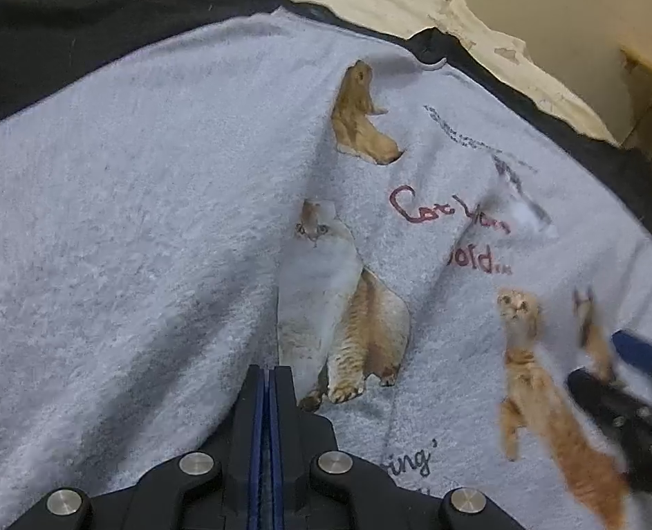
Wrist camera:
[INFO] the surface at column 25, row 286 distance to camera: 9.1 centimeters
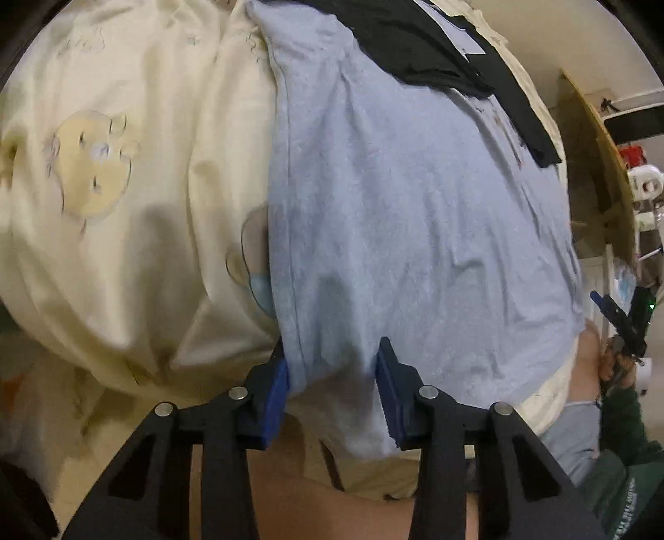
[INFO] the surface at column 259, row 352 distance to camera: 12.4 centimeters
